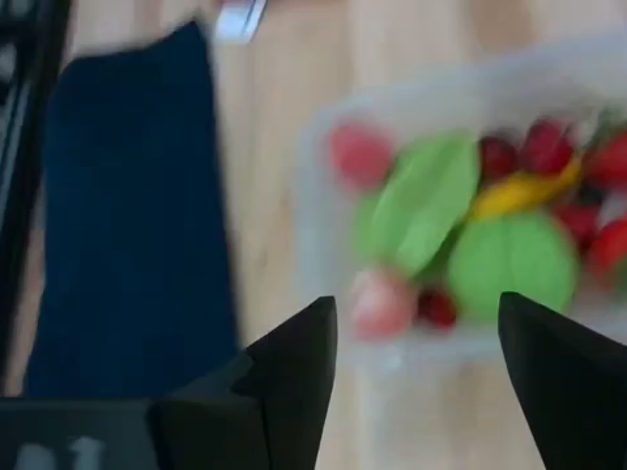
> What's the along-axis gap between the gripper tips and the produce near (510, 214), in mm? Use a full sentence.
The fingertips would draw even with the produce near (510, 214) after a forward move of 72 mm.
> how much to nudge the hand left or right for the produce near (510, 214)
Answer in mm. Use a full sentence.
Laterally, the produce near (510, 214) lies away from the gripper tips by 45 mm to the right.
